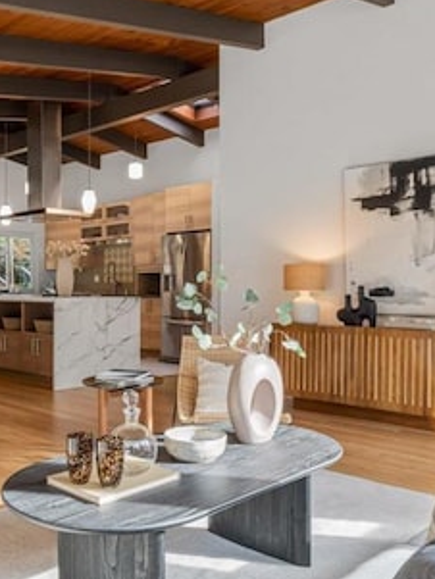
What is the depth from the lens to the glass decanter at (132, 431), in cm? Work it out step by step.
Edge pixels: (122, 392), (147, 469)
Real size across the line of sight ≈ 28.7 cm
Apparent size = sqrt((147 - 122)^2 + (469 - 392)^2) = 81 px
Focal length ≈ 680 px
Distance = focal length * real size / apparent size = 680 * 28.7 / 81 = 240.9 cm
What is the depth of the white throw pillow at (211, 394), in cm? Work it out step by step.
Edge pixels: (214, 360), (210, 422)
Real size across the line of sight ≈ 34.6 cm
Apparent size = sqrt((214 - 210)^2 + (422 - 360)^2) = 62 px
Distance = focal length * real size / apparent size = 680 * 34.6 / 62 = 379.5 cm
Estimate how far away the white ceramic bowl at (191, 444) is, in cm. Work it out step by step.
Edge pixels: (163, 443), (227, 443)
Real size across the line of sight ≈ 22.9 cm
Apparent size = 227 - 163 = 64 px
Distance = focal length * real size / apparent size = 680 * 22.9 / 64 = 243.3 cm
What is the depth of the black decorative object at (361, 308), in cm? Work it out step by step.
Edge pixels: (358, 285), (358, 327)
Real size across the line of sight ≈ 32.4 cm
Apparent size = 327 - 285 = 42 px
Distance = focal length * real size / apparent size = 680 * 32.4 / 42 = 524.6 cm
